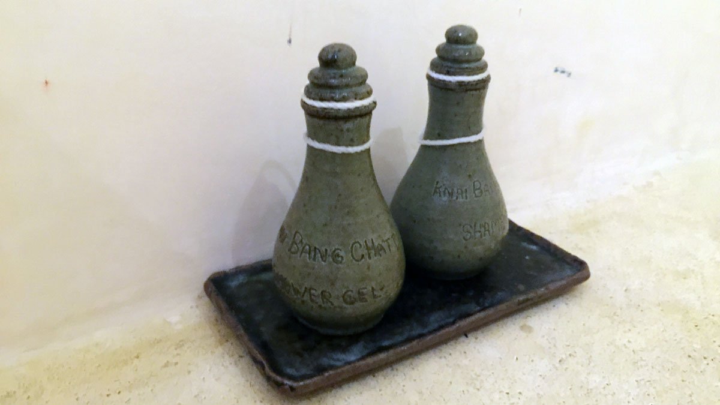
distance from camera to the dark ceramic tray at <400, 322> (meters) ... 0.553
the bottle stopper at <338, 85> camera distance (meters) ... 0.483
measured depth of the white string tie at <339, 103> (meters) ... 0.483
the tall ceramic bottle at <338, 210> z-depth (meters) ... 0.510
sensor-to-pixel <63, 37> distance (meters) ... 0.495
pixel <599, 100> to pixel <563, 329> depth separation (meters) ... 0.196
